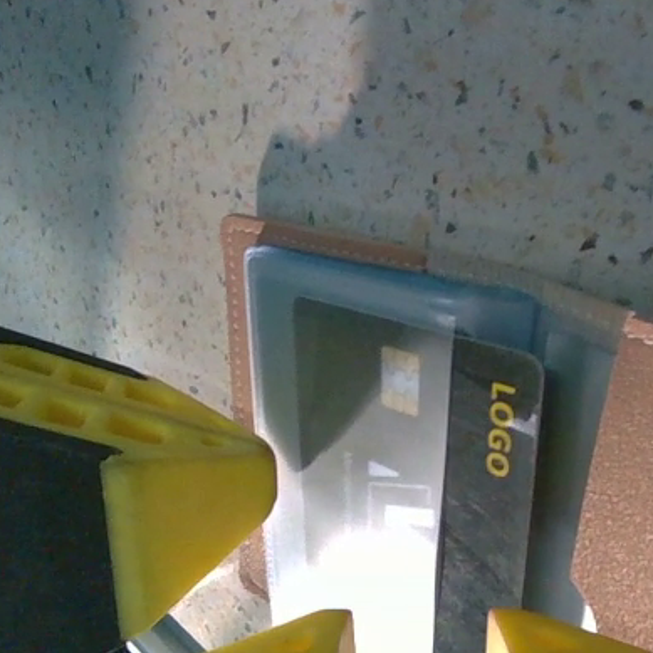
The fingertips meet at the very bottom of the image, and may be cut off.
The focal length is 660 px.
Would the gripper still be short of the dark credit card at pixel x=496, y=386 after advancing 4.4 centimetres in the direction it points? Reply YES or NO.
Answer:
NO
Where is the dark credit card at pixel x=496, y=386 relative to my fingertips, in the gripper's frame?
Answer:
right by 1.2 centimetres, up by 2.9 centimetres and forward by 2.4 centimetres
